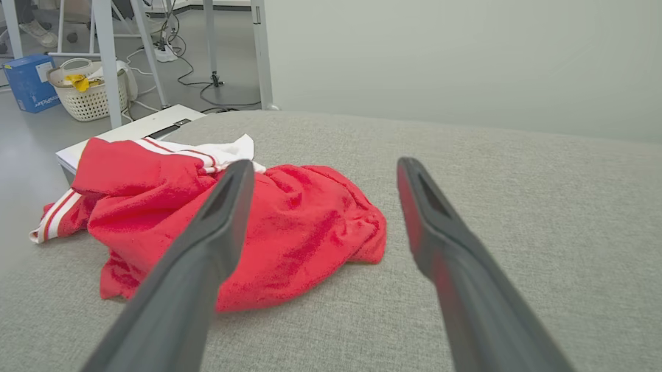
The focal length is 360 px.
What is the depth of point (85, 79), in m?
1.142
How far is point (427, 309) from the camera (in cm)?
22.0
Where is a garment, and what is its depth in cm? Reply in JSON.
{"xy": [146, 178], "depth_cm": 25.5}
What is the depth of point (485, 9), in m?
0.554
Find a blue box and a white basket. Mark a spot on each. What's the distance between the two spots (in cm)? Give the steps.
Blue box: pixel (25, 70), depth: about 122.2 cm
White basket: pixel (84, 103), depth: about 115.7 cm
Gap in the image plane: about 28.5 cm
Depth gap = 122.2 - 115.7 = 6.5 cm
Total distance = sqrt(gap in the image plane^2 + depth gap^2) = sqrt(28.5^2 + 6.5^2) = 29.2 cm
